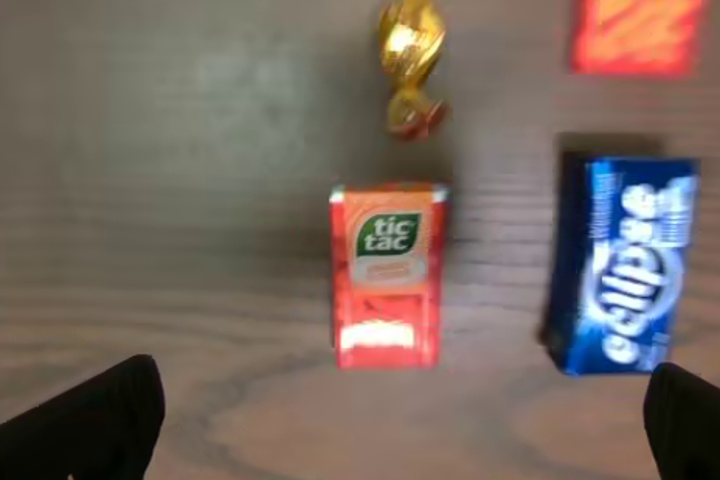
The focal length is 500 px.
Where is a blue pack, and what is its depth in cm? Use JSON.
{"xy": [626, 196], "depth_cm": 15.7}
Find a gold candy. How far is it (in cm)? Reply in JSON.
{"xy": [411, 25], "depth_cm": 16.7}
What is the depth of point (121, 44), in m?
0.165
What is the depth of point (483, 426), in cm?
20.1
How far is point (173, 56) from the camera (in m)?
0.167
